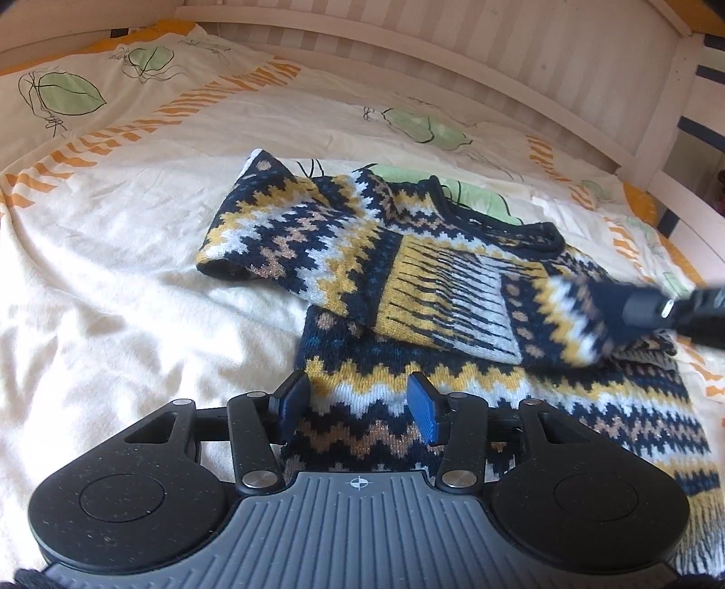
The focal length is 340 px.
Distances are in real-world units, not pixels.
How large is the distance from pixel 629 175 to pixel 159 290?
155.1cm

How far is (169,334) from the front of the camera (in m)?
0.15

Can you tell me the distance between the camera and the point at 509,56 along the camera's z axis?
0.85 m

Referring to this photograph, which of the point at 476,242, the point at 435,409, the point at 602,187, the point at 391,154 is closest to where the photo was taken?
the point at 435,409

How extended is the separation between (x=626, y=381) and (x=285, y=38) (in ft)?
4.17

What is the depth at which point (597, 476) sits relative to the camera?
0.168 ft

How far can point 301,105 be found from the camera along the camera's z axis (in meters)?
0.57

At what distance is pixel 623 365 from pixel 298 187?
30.7 cm

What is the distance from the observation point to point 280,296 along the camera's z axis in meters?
0.19

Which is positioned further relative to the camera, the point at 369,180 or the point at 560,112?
the point at 560,112

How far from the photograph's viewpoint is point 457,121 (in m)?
0.92

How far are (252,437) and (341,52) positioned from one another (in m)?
1.22

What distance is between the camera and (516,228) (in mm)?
382

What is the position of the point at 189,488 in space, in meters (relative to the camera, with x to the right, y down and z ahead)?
(-0.034, 0.038, 0.055)

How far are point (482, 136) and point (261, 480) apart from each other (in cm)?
102.5

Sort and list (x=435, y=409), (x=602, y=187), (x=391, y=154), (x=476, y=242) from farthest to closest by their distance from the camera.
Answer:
(x=602, y=187) → (x=391, y=154) → (x=476, y=242) → (x=435, y=409)

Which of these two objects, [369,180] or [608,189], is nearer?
[369,180]

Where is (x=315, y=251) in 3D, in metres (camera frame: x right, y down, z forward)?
(-0.025, -0.030, 0.196)

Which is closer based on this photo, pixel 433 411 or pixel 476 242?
pixel 433 411

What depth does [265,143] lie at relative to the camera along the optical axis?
374 millimetres

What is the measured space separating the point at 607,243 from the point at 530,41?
863 millimetres

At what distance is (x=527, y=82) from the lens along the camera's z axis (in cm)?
90.4

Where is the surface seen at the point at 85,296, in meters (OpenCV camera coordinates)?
(-0.151, -0.003, 0.141)
